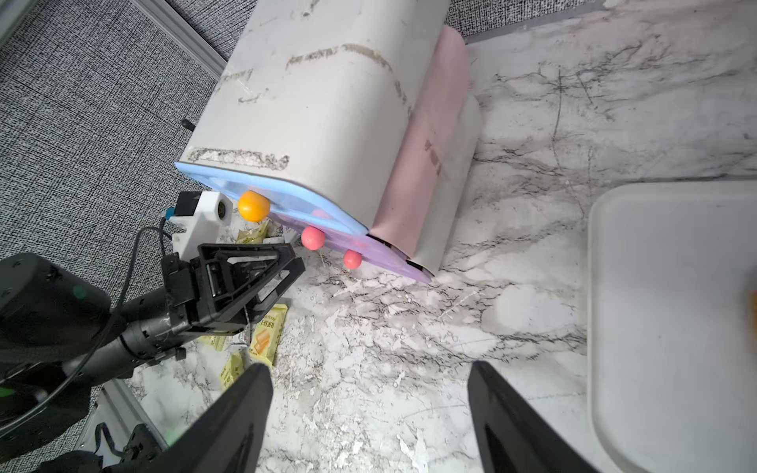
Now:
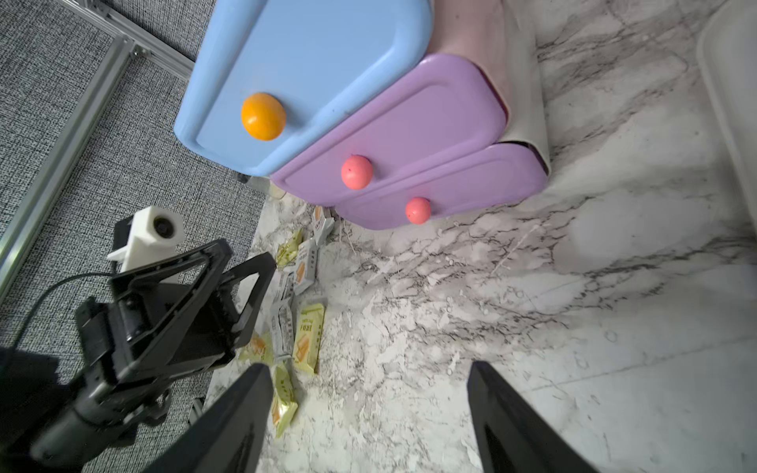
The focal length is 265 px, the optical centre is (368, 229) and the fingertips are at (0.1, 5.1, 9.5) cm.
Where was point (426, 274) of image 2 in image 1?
[388, 304]
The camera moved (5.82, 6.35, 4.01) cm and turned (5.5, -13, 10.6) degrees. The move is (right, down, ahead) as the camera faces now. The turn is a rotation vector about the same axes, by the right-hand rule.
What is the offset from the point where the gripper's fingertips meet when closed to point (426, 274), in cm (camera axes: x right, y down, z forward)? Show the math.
Same point in image 1: (388, 304)
Lens distortion: small, but non-square pixels can throw off triangulation
Depth by eye: about 27.4 cm
Right of the camera: about 6.1 cm
Down from the camera: about 4.4 cm
From the fingertips = (right, down, depth) - fingertips = (6.1, 4.4, 27.4) - (0.1, 5.1, 9.5) = (6.0, -0.7, 17.9) cm
Between the fingers? no
